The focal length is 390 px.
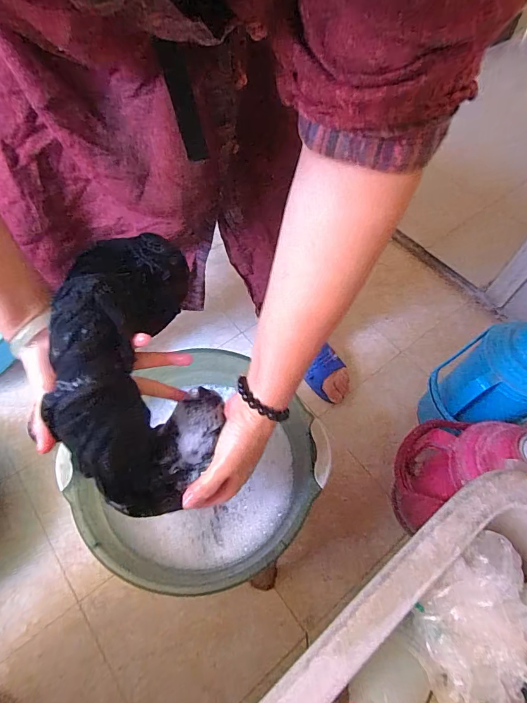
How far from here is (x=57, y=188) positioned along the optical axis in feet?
1.720

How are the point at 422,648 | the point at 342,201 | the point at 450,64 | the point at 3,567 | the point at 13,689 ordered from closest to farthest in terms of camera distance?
the point at 450,64 → the point at 342,201 → the point at 422,648 → the point at 13,689 → the point at 3,567

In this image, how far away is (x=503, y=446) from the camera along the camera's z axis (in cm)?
55.3

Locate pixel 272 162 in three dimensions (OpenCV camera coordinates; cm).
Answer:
(1.2, -26.2, 54.9)

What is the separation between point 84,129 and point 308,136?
0.306 metres

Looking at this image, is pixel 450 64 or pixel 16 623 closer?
pixel 450 64

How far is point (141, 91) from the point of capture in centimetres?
44.2

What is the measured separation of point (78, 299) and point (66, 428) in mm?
109

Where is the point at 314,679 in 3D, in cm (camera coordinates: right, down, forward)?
(3.9, 24.7, 29.3)

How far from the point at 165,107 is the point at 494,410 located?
69.7cm

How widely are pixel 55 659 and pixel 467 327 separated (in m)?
1.154

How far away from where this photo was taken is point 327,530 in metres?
0.806

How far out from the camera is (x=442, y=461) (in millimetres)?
633

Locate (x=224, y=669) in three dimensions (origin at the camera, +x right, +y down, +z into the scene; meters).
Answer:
(-0.069, 0.554, 0.677)

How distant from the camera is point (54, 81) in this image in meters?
0.409

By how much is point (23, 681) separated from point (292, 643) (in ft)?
1.507

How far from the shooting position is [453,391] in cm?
74.9

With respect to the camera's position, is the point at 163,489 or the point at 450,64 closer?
the point at 450,64

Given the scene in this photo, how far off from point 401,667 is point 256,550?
0.206 meters

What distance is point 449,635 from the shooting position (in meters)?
0.326

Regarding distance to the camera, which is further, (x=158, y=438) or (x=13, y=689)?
(x=13, y=689)

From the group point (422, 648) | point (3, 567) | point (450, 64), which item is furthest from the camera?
point (3, 567)

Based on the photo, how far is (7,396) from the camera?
3.011 feet
